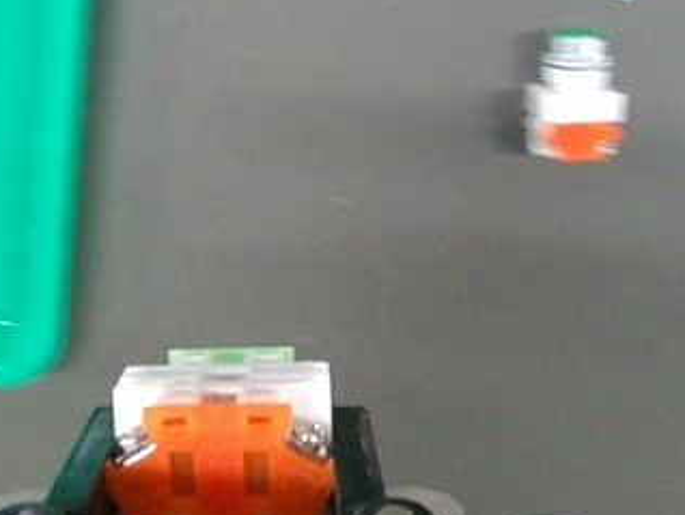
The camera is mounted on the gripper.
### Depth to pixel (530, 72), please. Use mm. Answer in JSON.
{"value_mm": 428}

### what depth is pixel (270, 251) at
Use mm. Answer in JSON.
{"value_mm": 460}

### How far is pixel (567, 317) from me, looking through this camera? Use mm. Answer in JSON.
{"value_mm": 488}

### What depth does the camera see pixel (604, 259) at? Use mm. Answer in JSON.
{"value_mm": 474}

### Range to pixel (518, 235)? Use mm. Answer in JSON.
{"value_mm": 465}

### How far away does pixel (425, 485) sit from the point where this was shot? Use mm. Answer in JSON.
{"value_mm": 532}

